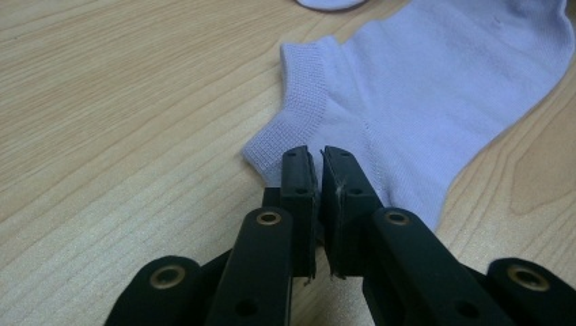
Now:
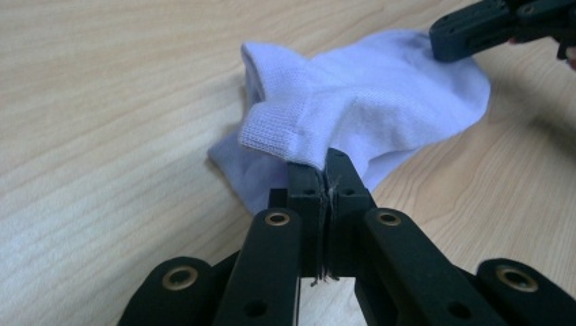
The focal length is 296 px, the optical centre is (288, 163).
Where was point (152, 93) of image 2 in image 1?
[181, 91]
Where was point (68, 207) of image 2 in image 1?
[103, 220]
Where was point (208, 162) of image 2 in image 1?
[242, 161]
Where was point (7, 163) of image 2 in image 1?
[49, 180]
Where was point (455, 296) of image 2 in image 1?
on the gripper
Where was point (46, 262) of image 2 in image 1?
[84, 279]
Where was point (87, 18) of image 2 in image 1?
[117, 26]
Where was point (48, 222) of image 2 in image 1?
[85, 236]
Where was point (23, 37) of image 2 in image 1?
[63, 56]
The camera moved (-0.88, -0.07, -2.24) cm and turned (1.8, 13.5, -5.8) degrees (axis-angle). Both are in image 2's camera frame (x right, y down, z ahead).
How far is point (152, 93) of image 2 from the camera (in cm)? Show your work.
Same point in image 1: (181, 91)
Lens distortion: small
Without the rotation = (181, 91) rotated by (-1.8, -13.5, 5.8) degrees = (103, 77)
Parallax in x = 103 - 152 = -49 px
Pixels from centre = 103 - 288 = -185 px
Depth = (focal length · move right - pixels from centre · move ahead) / parallax = (296 · (-0.88) - (-185) · (-2.24)) / (-49) = (-260.48 - 414.4) / (-49) = -674.88 / (-49) = 13.8 cm
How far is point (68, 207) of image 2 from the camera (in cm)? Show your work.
Same point in image 1: (103, 220)
Lens distortion: small
Without the rotation = (103, 220) rotated by (-1.8, -13.5, 5.8) degrees = (-22, 216)
Parallax in x = -22 - 68 = -90 px
Pixels from centre = -22 - 288 = -310 px
Depth = (focal length · move right - pixels from centre · move ahead) / parallax = (296 · (-0.88) - (-310) · (-2.24)) / (-90) = (-260.48 - 694.4) / (-90) = -954.88 / (-90) = 10.6 cm
